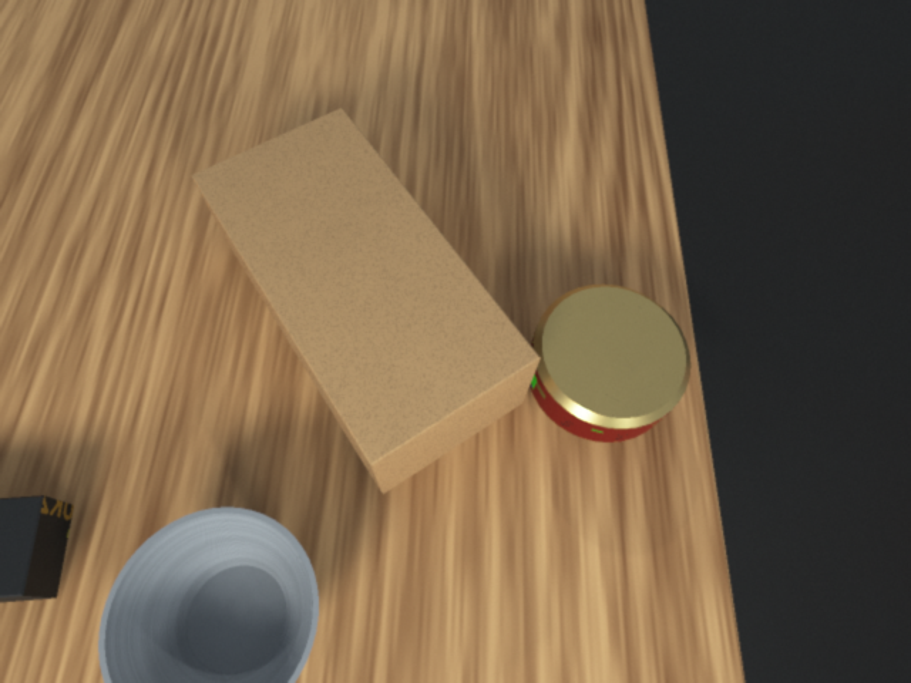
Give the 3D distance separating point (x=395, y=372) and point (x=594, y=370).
Approx. 11 centimeters.
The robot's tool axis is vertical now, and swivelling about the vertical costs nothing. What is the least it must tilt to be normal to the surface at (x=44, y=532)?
Approx. 90°.
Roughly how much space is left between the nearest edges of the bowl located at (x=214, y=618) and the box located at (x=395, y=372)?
Approx. 4 centimeters.
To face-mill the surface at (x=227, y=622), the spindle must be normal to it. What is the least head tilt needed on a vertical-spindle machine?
Approx. 0°.
